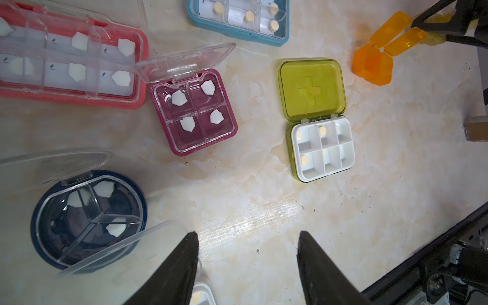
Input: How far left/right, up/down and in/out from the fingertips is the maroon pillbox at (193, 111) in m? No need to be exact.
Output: The fingertips need to go 0.05 m left, 0.04 m up and 0.10 m forward.
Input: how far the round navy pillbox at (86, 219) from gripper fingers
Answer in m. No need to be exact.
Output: Something like 0.13 m.
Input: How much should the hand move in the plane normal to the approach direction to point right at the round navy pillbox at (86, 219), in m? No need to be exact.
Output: To line the gripper up with the round navy pillbox at (86, 219) in its own frame, it should move 0.13 m left and 0.02 m down.
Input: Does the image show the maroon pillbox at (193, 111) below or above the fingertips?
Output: In the image, the maroon pillbox at (193, 111) is above the fingertips.
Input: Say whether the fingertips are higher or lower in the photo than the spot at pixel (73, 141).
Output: The fingertips are lower in the photo.
